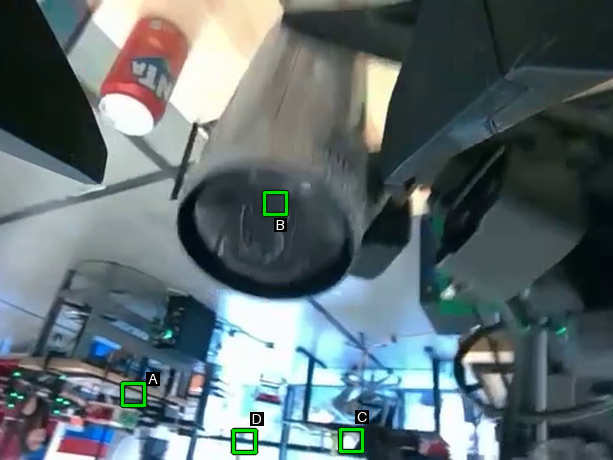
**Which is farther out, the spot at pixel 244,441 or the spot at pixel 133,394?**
The spot at pixel 244,441.

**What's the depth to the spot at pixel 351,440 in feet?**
14 ft.

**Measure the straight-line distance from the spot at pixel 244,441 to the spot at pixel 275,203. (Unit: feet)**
17 ft.

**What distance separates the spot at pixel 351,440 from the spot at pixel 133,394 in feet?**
7 ft.

